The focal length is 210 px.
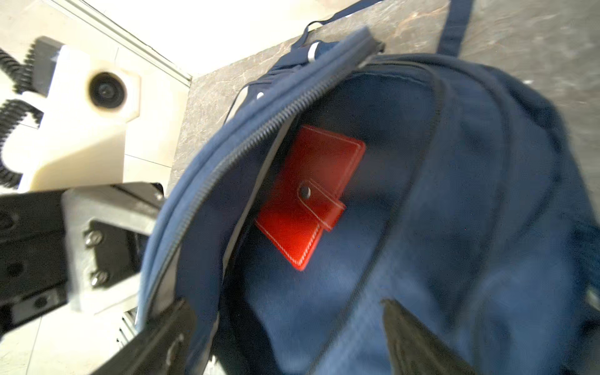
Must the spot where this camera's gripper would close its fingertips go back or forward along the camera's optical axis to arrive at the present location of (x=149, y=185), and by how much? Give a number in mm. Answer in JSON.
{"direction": "forward", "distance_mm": 54}

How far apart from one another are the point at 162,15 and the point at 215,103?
0.205 metres

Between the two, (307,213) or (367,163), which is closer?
(367,163)

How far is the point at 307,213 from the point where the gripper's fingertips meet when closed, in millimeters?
94

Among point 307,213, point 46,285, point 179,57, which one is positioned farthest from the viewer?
point 179,57

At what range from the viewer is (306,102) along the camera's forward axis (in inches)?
2.78

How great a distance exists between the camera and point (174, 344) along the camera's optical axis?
8.1 cm

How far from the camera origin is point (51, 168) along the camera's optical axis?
116 millimetres

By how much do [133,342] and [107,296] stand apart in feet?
0.222

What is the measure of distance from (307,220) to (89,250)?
0.457 ft

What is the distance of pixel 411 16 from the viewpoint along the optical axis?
0.977 ft

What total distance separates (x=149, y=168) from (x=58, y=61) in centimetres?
65.0

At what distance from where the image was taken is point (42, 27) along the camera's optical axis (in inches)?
18.95

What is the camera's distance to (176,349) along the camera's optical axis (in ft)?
0.269

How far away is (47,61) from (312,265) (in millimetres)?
192

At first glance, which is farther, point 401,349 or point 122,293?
point 122,293

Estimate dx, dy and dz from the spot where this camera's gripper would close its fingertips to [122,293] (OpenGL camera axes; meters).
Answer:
(-0.095, -0.005, -0.022)

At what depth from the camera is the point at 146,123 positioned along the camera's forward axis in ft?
2.097

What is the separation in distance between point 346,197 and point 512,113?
4.14 inches

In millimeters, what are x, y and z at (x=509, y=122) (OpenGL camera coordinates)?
(125, 35, -120)

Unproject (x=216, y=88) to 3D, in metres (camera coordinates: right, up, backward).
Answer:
(-0.206, 0.257, -0.582)

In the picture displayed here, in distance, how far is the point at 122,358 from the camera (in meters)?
0.062

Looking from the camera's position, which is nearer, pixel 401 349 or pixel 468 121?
pixel 401 349

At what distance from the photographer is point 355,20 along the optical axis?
35.2 centimetres

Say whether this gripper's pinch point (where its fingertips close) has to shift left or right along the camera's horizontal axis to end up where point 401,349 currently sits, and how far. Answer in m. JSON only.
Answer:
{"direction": "right", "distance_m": 0.042}

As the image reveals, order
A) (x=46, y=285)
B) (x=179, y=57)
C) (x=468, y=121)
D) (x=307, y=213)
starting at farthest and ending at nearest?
(x=179, y=57)
(x=307, y=213)
(x=468, y=121)
(x=46, y=285)

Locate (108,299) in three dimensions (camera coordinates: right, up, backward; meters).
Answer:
(-0.099, -0.057, -0.114)
